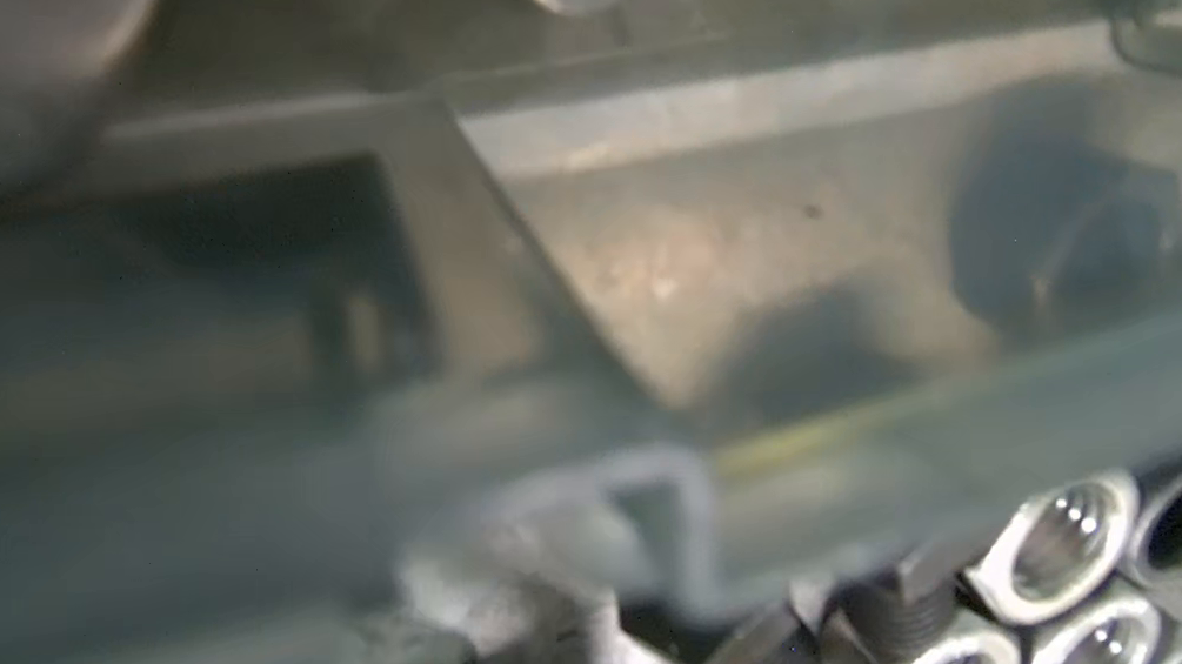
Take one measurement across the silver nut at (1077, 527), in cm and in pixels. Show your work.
Real size ~ 2.4 cm
Opposite edges: (992, 614), (1129, 476)
Apparent size = sqrt((1129 - 992)**2 + (614 - 476)**2) = 194 px
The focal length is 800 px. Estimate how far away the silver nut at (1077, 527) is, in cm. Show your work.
Depth = focal length * real size / apparent size = 800 * 2.4 / 194 = 9.9 cm
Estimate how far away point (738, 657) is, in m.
0.086
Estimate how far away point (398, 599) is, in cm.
8.7
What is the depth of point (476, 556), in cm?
8.8
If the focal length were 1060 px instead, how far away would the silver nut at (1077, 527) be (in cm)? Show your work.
Depth = focal length * real size / apparent size = 1060 * 2.4 / 194 = 13.1 cm
